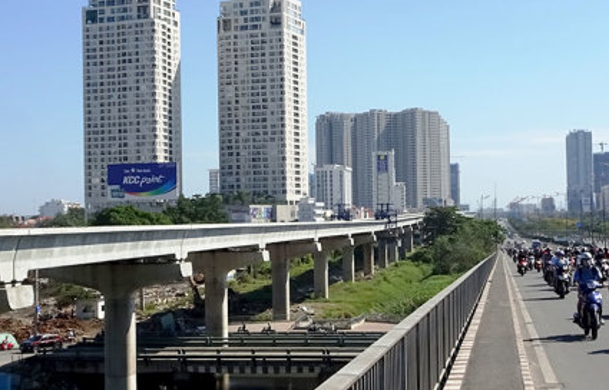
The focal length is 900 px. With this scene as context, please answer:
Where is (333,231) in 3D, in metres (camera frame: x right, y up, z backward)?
(2.47, -3.19, -78.72)

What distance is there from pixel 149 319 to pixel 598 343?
148 feet

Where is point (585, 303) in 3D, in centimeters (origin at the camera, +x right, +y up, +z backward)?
(705, -273, -2317)

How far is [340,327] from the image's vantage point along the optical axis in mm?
59911

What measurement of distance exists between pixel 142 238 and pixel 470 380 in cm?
2389

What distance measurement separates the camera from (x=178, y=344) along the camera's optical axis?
1806 inches

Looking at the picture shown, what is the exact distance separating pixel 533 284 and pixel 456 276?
92.1 feet

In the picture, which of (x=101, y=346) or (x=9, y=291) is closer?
(x=9, y=291)

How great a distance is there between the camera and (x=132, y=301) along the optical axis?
1509 inches

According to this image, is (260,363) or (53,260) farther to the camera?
(260,363)

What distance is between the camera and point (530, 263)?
244ft

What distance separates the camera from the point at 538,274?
66213 millimetres

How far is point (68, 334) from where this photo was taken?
192 feet

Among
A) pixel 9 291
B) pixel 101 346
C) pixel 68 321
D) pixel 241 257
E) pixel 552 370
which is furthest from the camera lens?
pixel 68 321

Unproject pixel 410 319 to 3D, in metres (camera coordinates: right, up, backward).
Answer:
(1.23, -1.44, -10.54)

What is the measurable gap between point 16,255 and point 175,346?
21026mm

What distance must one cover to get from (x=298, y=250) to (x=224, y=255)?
1783cm

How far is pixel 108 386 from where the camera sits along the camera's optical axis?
36.8 m

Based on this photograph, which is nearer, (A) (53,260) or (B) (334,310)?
(A) (53,260)

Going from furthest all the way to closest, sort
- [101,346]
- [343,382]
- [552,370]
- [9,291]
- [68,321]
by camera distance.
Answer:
[68,321], [101,346], [9,291], [552,370], [343,382]

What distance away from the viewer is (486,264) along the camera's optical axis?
4602cm

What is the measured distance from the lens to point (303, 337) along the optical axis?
46186mm

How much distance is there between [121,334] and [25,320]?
4004 cm
